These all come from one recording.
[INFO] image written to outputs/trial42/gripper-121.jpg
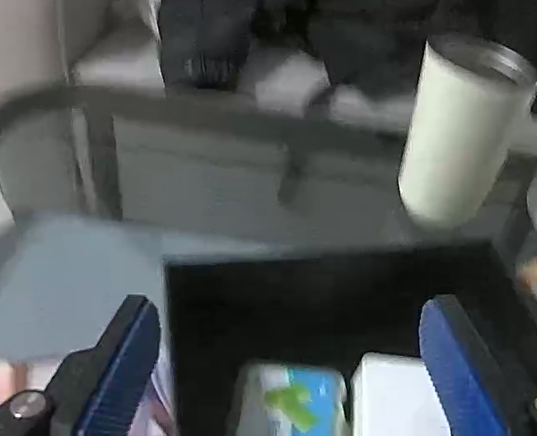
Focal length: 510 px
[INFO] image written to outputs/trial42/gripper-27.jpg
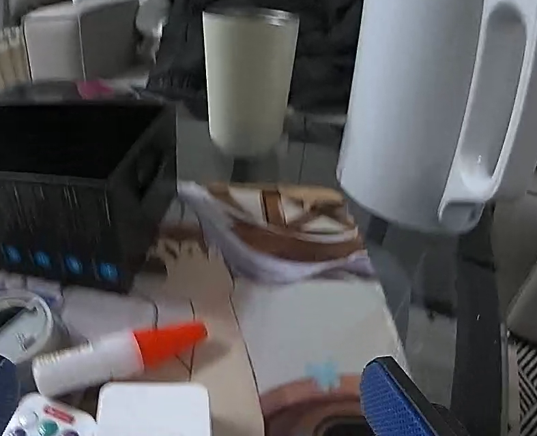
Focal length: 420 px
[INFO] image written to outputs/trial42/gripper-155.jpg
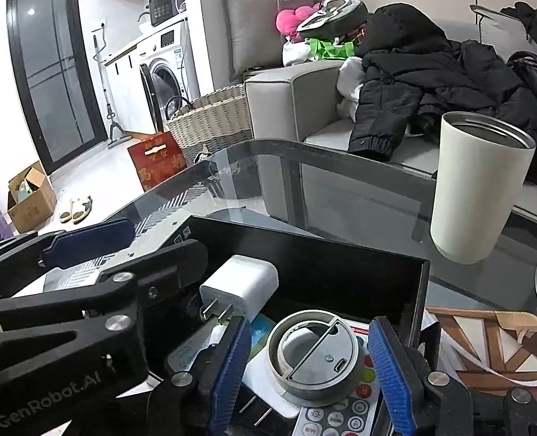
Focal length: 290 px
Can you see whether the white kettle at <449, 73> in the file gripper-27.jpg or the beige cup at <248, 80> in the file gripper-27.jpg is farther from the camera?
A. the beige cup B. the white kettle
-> A
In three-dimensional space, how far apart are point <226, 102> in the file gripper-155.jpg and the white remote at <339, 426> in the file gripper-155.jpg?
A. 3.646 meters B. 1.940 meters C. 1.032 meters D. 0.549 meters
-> C
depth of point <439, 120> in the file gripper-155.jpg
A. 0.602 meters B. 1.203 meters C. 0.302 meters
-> A
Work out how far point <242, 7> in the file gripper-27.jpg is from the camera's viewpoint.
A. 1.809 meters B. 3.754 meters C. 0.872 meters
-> C
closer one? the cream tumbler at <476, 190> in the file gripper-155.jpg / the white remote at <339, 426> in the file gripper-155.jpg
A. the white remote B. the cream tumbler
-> A
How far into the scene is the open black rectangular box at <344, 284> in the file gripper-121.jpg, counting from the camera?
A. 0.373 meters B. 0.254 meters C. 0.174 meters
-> B
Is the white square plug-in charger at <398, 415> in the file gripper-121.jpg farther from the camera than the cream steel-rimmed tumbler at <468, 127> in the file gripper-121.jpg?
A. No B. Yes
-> A
